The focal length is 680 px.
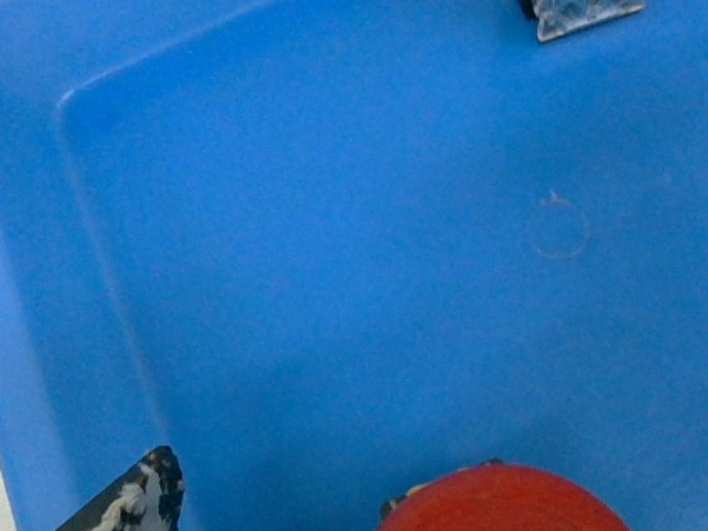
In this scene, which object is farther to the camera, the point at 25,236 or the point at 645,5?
the point at 645,5

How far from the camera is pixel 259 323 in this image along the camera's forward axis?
170 mm

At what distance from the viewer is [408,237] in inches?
6.80

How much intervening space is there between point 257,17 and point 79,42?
0.164 ft

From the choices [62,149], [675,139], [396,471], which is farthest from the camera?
[62,149]

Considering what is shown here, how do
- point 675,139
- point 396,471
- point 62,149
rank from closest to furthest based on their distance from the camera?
point 396,471 → point 675,139 → point 62,149

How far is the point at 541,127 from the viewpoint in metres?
0.18

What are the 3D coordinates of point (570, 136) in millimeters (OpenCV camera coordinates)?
(57, -34, 177)

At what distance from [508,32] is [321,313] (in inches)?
3.75

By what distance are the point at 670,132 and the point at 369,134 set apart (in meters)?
0.08

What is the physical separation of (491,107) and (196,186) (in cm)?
8.3

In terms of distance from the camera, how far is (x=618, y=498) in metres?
0.14

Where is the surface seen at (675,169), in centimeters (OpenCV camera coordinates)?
(8.2, -2.5, 16.9)

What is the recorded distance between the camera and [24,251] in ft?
0.53

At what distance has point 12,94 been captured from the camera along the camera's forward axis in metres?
0.19

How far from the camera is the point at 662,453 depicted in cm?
14.3

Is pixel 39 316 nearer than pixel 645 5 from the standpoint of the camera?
Yes

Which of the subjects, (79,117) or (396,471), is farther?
(79,117)

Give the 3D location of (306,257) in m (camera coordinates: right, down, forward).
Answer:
(-0.012, -0.002, 0.175)

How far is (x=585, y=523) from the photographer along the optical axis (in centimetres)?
7.9

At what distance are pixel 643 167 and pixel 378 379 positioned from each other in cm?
8.7

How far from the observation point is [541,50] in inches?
7.37
